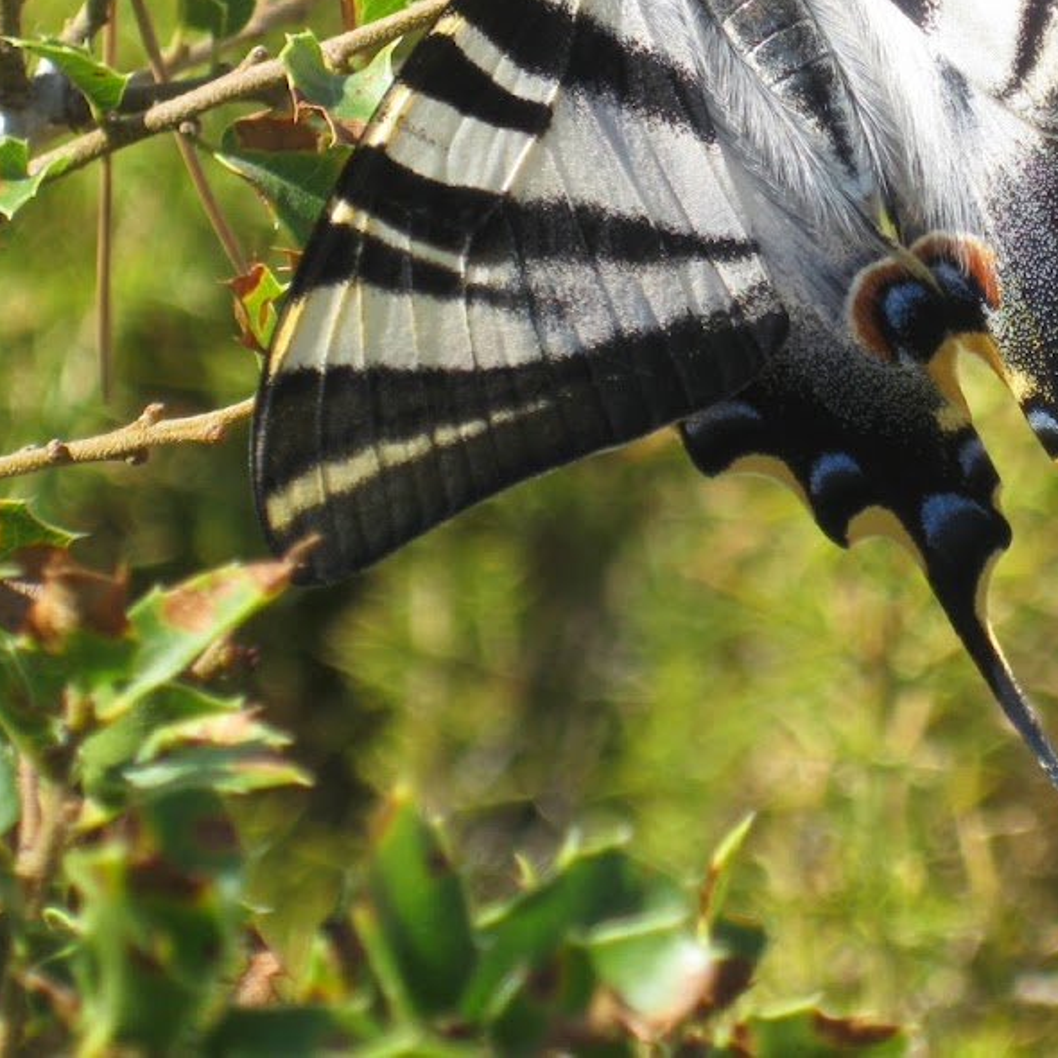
Estimate how far the scarce swallowtail butterfly at pixel (856, 113) lies from the bare stem at pixel (232, 88) in the physical scene. Use centimetres. Roughly is fine. Format: JSON
Answer: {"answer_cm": 5}
Work out which of the thin branch at pixel (58, 454) and the scarce swallowtail butterfly at pixel (856, 113) is closer to the camera. Format: JSON
Answer: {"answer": "thin branch"}
Range to the bare stem at pixel (232, 88)? Use centimetres. Roughly is fine. Format: JSON
Answer: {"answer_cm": 11}
